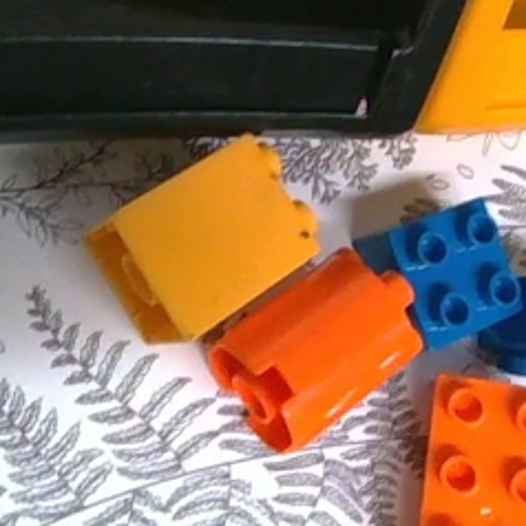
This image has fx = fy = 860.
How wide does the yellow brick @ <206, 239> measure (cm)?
The true width of the yellow brick @ <206, 239> is 3.1 cm.
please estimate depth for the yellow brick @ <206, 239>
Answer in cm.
The depth of the yellow brick @ <206, 239> is 18.6 cm.
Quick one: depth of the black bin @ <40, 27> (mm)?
Relative to the camera, the black bin @ <40, 27> sits at a depth of 171 mm.
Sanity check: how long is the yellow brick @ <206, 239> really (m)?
The object referred to as the yellow brick @ <206, 239> is roughly 0.048 m long.
